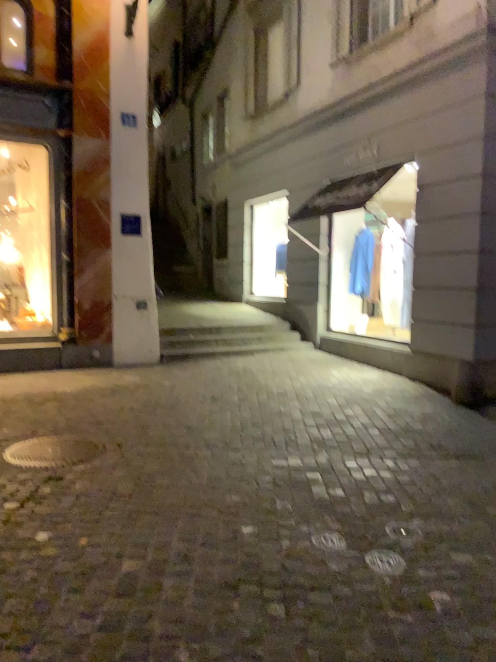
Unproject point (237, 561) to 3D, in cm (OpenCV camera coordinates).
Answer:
(-4, 107, 247)

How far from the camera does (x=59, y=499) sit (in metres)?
3.07

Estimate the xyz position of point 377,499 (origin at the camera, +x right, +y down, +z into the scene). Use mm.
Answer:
(744, 1001, 3139)

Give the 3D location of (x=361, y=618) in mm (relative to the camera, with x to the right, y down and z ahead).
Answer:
(436, 1117, 2086)

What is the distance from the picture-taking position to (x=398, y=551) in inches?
101

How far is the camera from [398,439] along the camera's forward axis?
428 cm

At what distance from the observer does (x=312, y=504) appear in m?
3.06

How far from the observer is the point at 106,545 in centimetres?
257

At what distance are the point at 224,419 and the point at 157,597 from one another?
8.45 ft

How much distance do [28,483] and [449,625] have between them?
2.42 meters

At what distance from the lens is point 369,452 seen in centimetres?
395

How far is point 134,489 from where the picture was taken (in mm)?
3227

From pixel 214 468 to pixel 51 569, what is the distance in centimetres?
137

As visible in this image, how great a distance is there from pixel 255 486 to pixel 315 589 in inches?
41.7

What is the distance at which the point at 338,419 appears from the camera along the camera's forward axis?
15.8 ft

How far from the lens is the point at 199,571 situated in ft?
7.81
